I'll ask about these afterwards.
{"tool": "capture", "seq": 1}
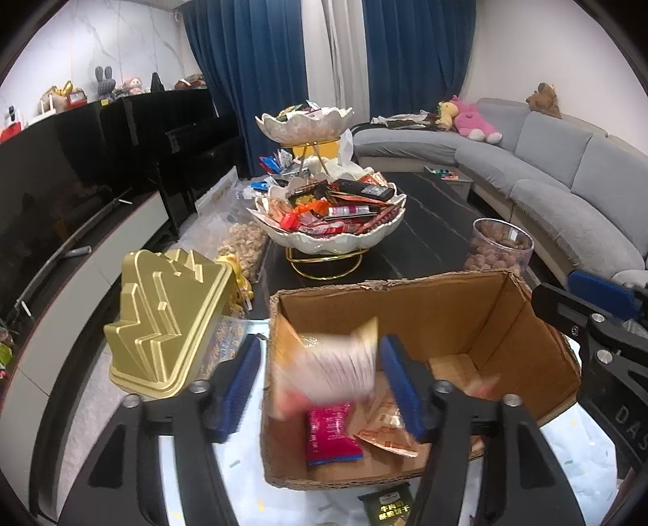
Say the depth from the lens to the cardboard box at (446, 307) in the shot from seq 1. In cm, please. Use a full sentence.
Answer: The camera is 21.8 cm from the cardboard box at (446, 307) in the shot from seq 1.
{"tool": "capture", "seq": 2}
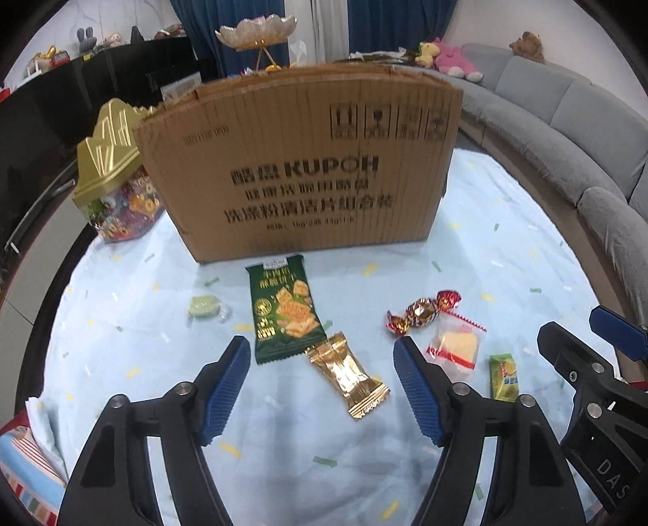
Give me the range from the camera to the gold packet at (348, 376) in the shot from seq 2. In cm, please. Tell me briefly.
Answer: Approximately 15.3 cm.
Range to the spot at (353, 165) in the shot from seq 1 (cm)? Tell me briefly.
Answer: Maybe 67.0 cm.
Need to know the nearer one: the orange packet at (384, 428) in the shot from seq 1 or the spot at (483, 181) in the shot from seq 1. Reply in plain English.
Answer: The orange packet at (384, 428) in the shot from seq 1, it seems.
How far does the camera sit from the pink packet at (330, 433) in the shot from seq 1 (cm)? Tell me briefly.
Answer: Approximately 20.2 cm.
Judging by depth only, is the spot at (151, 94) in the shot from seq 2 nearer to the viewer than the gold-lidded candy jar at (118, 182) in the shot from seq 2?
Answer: No
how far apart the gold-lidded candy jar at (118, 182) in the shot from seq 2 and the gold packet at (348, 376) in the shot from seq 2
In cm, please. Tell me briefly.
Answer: It comes to 31.9 cm.
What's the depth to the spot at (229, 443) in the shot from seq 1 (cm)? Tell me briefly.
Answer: Estimated at 23.0 cm.
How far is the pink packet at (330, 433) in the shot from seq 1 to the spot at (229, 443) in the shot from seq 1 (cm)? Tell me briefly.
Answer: About 12.9 cm.
